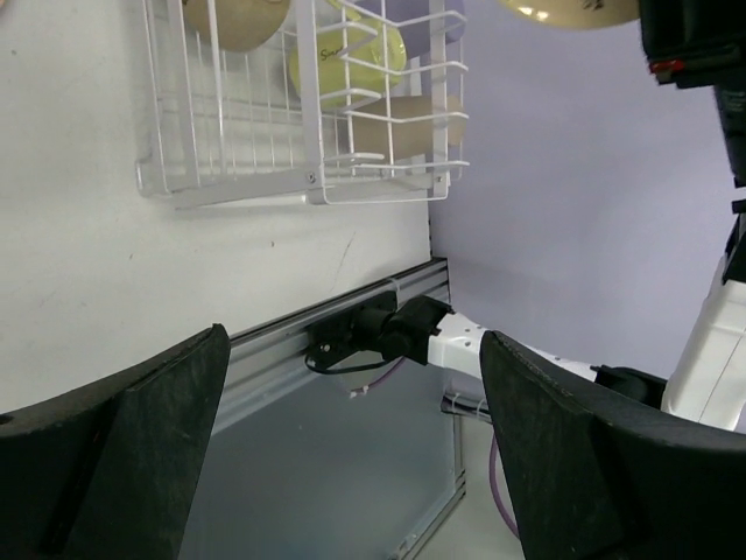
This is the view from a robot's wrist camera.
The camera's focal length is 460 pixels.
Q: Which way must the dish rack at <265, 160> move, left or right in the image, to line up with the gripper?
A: Right.
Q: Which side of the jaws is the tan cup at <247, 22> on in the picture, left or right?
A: Left.
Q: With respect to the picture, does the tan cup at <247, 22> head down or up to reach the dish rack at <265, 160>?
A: Down.
